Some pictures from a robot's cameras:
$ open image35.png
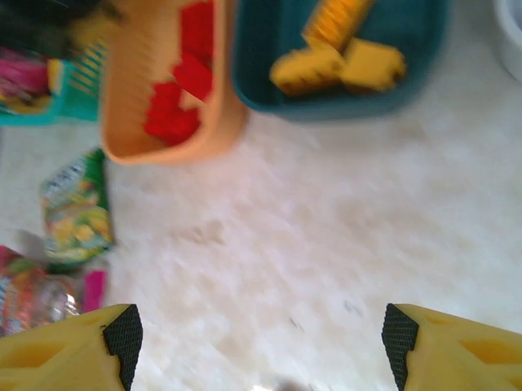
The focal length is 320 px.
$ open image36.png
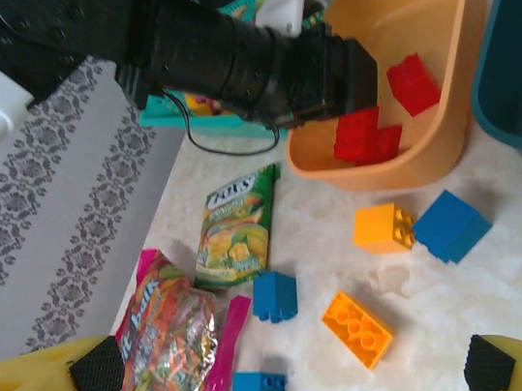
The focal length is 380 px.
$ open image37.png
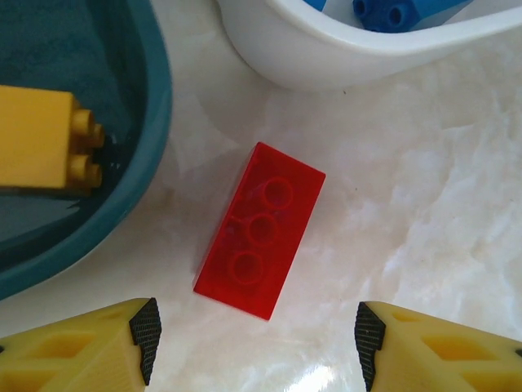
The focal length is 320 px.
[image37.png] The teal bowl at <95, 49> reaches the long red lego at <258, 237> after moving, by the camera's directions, 7 cm to the right, 8 cm down and 1 cm back.
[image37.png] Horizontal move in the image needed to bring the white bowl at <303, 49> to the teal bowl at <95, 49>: left.
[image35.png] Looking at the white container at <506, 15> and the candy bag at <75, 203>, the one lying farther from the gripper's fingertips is the candy bag.
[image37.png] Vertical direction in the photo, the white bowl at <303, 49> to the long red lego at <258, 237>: down.
